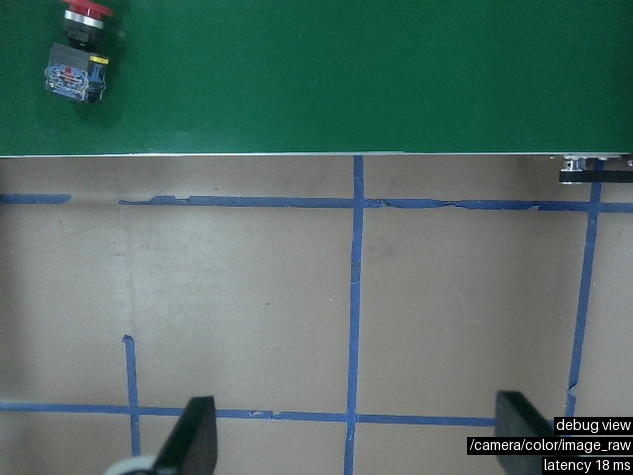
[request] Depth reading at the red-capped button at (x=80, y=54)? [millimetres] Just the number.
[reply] 368
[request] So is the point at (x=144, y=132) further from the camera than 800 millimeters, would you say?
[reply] No.
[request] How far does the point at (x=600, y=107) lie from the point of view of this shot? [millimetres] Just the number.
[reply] 380
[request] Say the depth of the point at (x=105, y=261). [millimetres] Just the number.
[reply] 494
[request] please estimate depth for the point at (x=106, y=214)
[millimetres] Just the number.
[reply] 486
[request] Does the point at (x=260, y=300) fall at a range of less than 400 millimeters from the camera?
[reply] No.
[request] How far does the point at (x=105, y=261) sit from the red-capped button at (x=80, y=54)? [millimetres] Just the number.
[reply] 217
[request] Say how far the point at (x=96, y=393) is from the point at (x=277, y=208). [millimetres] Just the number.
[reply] 297
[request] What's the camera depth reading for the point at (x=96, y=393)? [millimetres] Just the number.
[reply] 520
